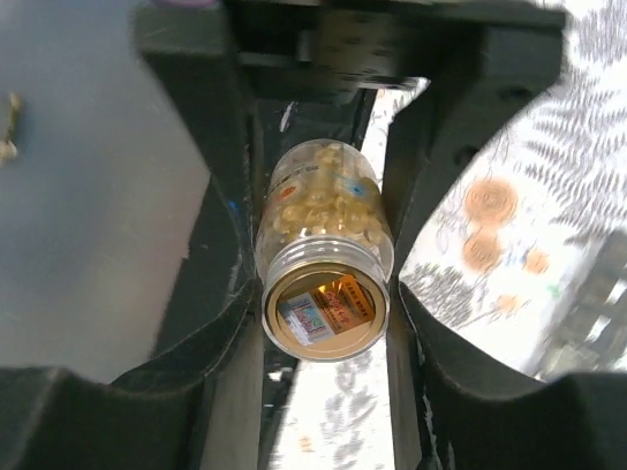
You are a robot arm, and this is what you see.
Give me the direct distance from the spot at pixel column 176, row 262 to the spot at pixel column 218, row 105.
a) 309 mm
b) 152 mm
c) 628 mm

a)

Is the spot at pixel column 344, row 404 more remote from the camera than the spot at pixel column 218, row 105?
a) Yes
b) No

a)

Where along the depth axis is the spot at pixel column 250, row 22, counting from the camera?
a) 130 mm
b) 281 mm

a)

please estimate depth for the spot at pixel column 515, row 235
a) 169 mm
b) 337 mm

b)

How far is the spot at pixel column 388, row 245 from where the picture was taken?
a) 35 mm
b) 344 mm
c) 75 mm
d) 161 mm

d)

